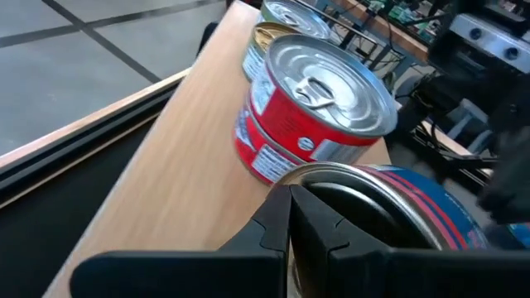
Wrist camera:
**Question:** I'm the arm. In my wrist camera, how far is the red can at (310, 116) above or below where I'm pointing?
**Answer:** Approximately 3 cm up.

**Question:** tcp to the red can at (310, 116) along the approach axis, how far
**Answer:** Estimated 3 cm.

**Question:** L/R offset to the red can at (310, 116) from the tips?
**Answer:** Something like 1 cm to the right.

